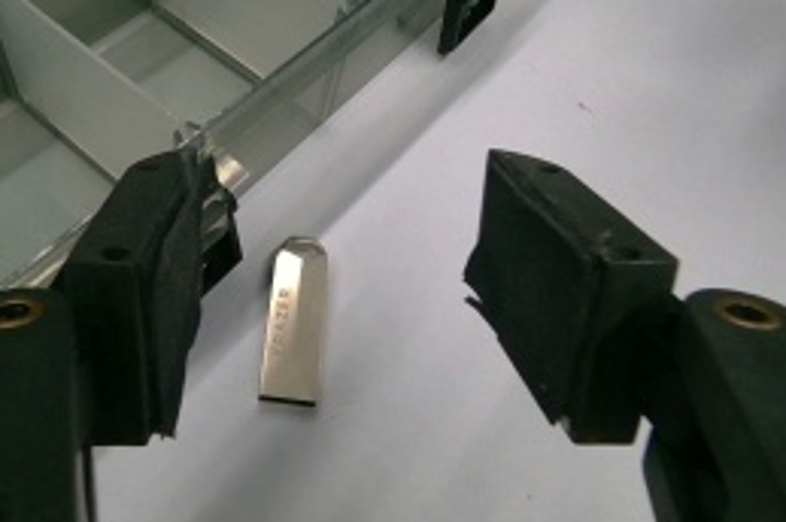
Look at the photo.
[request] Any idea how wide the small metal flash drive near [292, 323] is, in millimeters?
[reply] Close to 13 mm.
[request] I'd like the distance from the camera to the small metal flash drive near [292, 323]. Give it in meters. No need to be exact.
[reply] Approximately 0.14 m.
